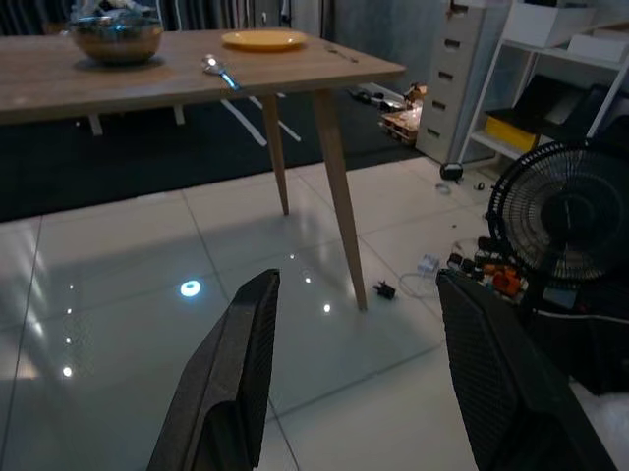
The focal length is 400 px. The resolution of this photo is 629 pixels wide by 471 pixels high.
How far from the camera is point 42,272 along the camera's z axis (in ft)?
4.05

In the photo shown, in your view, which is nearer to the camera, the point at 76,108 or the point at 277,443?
the point at 76,108

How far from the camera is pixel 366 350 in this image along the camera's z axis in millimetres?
1037

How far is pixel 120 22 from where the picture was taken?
69.1cm

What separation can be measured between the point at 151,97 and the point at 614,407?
93.0cm

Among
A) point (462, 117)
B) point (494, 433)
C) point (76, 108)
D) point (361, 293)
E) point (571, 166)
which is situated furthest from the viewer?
point (462, 117)

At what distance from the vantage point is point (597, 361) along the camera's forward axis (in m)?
1.01

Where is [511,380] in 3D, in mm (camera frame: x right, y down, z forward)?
(35, 26, 70)

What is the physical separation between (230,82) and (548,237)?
71.2 centimetres

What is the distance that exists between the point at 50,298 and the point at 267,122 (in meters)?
0.82

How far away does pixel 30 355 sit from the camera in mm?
995

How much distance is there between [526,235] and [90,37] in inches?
36.45

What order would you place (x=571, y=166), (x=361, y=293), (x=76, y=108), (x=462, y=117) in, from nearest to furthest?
(x=76, y=108) < (x=571, y=166) < (x=361, y=293) < (x=462, y=117)

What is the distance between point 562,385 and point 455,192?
1.78 metres

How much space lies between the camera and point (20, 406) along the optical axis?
89.0cm

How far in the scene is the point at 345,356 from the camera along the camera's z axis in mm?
1020

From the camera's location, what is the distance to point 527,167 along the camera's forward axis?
0.82 m

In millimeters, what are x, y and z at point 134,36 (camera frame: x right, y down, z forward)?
(-314, -342, 698)

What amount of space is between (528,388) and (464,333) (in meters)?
0.02

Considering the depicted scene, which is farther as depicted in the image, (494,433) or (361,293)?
(361,293)

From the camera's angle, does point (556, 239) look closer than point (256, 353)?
No

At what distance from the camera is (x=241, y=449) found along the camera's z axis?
0.07 metres

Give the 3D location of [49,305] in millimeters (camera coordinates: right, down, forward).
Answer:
(-745, 212, 1126)
